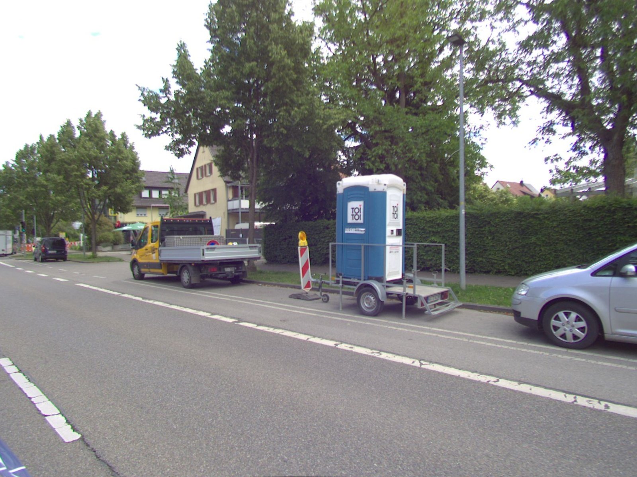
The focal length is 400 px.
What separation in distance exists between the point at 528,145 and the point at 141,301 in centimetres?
1720

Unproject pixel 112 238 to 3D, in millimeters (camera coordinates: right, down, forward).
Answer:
(-23171, 0, 43657)

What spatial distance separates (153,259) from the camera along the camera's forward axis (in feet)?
44.5

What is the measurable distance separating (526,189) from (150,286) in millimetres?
80289

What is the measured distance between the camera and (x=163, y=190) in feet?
200

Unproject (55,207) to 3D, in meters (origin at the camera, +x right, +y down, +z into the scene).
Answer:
(-26.25, -2.97, 38.48)

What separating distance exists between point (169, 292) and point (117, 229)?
129 feet

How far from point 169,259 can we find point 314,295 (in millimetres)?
5331

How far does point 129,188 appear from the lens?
27.6 m

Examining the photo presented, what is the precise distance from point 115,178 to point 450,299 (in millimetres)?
26294

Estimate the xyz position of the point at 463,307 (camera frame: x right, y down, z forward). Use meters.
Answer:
(2.81, 1.30, 7.88)

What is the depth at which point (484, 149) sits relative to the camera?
2424cm

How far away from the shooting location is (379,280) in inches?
307

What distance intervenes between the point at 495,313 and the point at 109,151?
91.4 ft

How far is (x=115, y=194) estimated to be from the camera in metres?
27.4

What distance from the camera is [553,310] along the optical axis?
222 inches

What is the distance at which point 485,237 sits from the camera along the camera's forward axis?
42.7 feet

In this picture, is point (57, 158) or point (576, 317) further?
point (57, 158)

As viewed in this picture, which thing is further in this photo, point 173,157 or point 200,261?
point 173,157

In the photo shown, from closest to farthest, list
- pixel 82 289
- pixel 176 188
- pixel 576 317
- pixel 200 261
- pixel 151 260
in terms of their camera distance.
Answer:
pixel 576 317
pixel 200 261
pixel 82 289
pixel 151 260
pixel 176 188

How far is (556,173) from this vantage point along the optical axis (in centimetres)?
2676

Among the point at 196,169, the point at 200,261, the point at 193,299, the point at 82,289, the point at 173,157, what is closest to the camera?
the point at 193,299

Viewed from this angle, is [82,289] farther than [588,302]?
Yes
